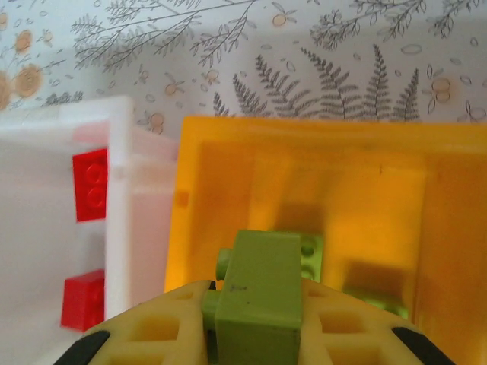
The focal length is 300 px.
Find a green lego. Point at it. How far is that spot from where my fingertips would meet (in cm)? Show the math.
Where the fingertips would meet: pixel (249, 295), depth ≈ 9.3 cm
Green lego: pixel (259, 293), depth ≈ 6.9 cm
Forward = object depth - fingertip depth = 6.9 - 9.3 = -2.4 cm
Right of the fingertips ≈ 0.2 cm
Down from the fingertips ≈ -1.0 cm
Distance = √(forward² + right² + down²) = √((-2.4)² + 0.2² + (-1.0)²) = 2.6 cm
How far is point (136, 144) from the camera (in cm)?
13.4
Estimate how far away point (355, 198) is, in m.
0.17
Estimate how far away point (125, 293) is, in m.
0.13
